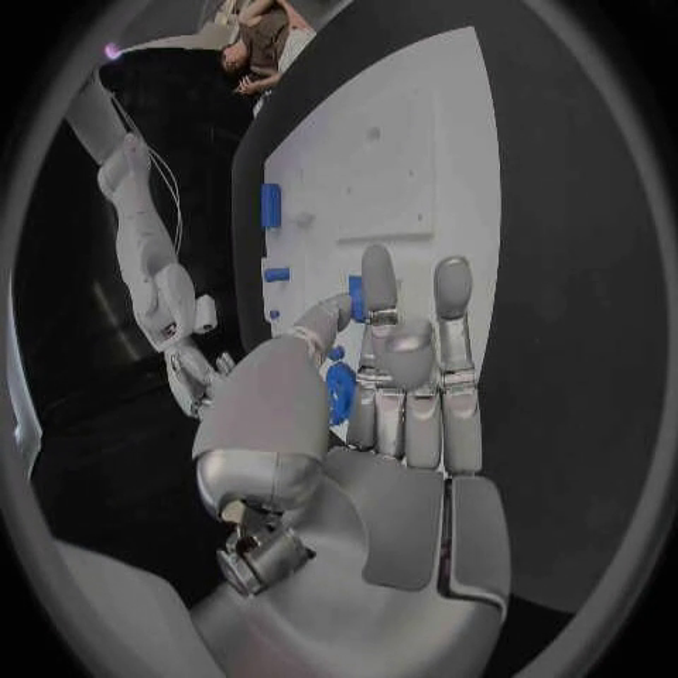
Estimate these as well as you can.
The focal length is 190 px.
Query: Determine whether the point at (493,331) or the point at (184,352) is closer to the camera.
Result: Looks like the point at (493,331).
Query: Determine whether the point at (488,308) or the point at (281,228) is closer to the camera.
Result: Looks like the point at (488,308).
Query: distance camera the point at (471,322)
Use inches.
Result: It's about 5.3 inches away.
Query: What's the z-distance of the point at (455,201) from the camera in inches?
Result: 4.7 inches or so.
